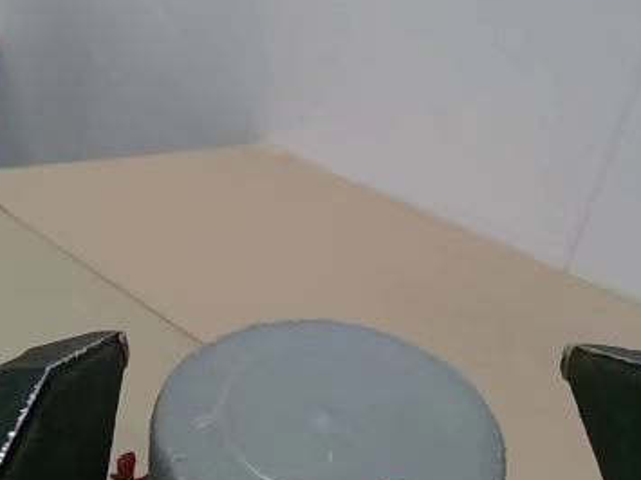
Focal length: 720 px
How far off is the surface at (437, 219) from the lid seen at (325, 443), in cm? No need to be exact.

68 centimetres.

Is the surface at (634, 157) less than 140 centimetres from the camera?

Yes.

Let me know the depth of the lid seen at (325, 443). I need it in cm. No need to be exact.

8 centimetres.

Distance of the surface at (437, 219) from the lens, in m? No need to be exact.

0.75 metres.

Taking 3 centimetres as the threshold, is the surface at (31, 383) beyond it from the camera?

Yes.

